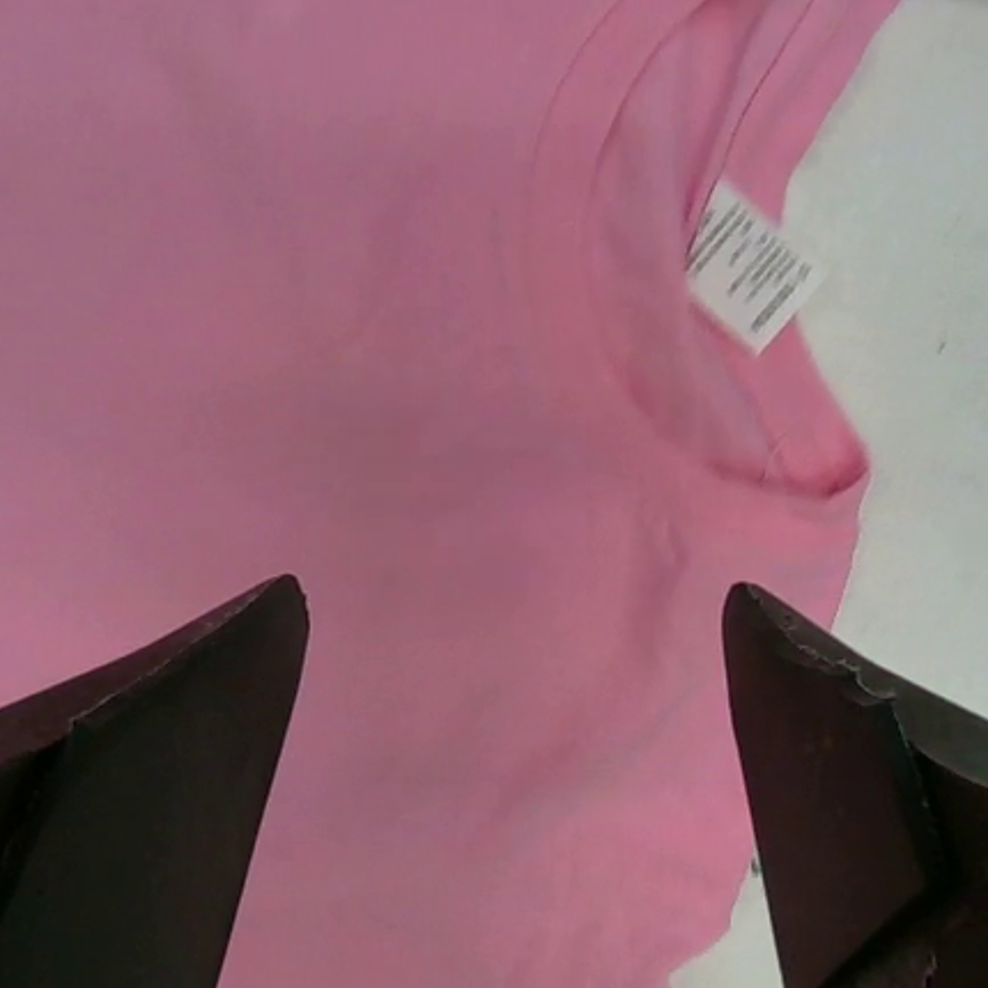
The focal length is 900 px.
1. For the next grasp on the pink cloth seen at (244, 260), shift left or shift right?
Left.
2. Given the gripper's current pointing direction, how far ahead of the fingertips is the pink cloth, in m?
Approx. 0.132 m.
